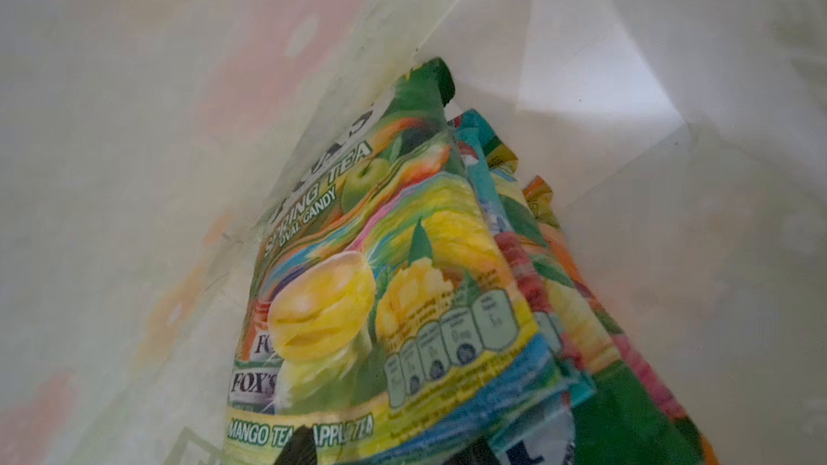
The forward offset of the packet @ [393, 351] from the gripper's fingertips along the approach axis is 2cm.
